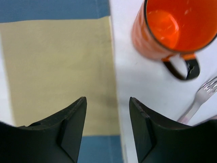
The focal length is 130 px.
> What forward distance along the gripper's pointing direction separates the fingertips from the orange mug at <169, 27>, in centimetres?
12.1
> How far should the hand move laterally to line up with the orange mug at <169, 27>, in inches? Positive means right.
+3.9
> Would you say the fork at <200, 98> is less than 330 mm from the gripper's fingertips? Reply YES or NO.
YES
